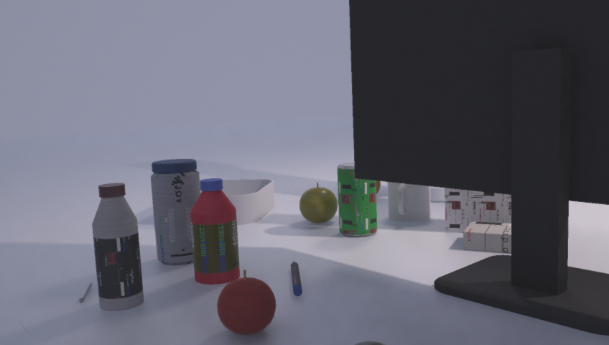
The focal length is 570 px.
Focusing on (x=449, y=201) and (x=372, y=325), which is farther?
(x=449, y=201)

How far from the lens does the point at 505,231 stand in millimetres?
862

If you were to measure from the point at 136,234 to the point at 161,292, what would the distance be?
9.5 centimetres

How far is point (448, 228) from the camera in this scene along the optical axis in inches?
38.65

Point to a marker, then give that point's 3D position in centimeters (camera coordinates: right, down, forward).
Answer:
(296, 279), at (-1.1, 13.6, 73.2)

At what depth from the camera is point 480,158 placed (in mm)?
717

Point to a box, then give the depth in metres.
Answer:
(487, 237), 0.854 metres

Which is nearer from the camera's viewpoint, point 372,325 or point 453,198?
point 372,325

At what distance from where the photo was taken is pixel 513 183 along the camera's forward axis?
0.660 metres

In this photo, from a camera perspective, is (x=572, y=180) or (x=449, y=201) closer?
(x=572, y=180)

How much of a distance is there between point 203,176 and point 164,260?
1010mm

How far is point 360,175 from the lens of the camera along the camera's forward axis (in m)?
0.872

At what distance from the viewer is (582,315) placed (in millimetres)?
579

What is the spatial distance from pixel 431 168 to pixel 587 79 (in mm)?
229

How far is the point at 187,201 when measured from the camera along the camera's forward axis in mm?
846

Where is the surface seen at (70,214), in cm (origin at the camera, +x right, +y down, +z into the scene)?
(-52.8, 9.5, 129.7)

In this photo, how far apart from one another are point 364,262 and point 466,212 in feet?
0.794

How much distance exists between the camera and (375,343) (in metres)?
0.428

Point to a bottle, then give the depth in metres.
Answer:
[117, 251], 0.670 metres

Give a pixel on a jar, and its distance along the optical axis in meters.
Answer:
(174, 208), 0.839 meters

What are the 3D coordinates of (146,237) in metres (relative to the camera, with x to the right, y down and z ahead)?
(-0.287, 0.118, 1.043)
